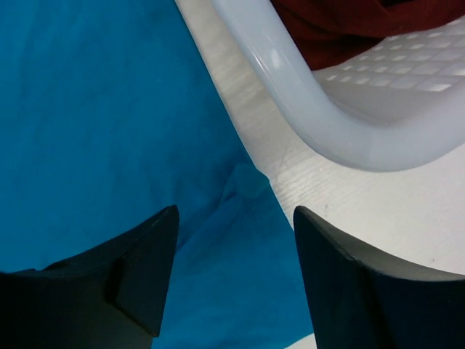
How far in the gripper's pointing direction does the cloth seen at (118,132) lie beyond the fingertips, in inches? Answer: 2.1 in
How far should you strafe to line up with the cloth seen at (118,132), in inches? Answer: Left: 2.9 in
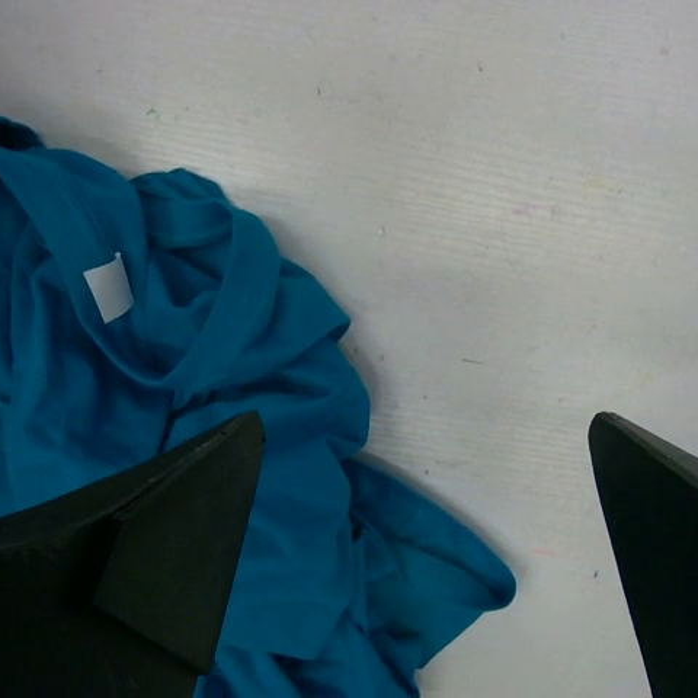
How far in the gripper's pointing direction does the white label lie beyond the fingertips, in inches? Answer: 4.5 in
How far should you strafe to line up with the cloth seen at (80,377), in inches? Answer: Left: 6.4 in
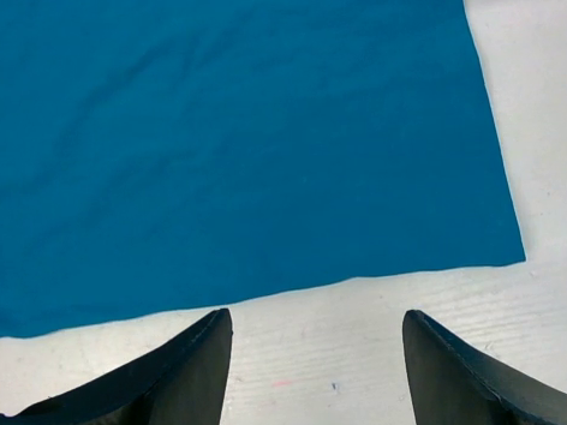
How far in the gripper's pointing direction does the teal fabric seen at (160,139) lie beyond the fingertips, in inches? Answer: 6.5 in
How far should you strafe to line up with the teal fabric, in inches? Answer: Left: 3.9 in
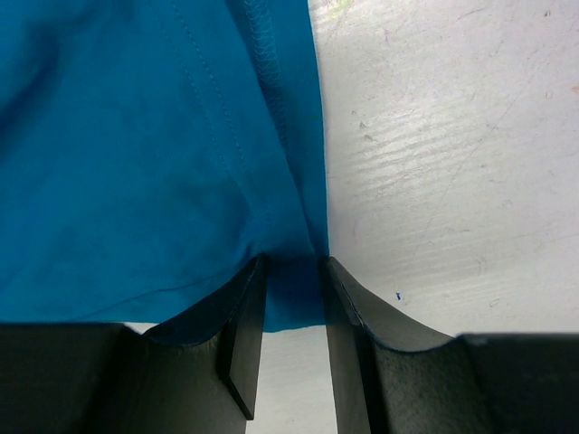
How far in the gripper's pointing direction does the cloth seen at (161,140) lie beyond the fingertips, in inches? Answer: 0.9 in
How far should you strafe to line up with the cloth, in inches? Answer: Left: 1.9 in
